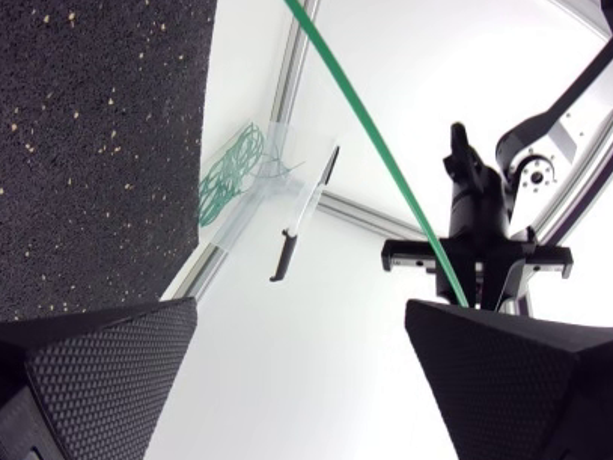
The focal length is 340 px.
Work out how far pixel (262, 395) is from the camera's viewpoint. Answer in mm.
I'd estimate 565 mm.
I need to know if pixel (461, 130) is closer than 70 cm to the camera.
yes
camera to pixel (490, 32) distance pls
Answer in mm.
Roughly 536 mm from the viewpoint.
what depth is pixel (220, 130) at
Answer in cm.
53.0 cm, roughly.
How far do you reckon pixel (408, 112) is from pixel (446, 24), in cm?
Just about 22.2 cm.
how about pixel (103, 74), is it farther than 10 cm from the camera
yes
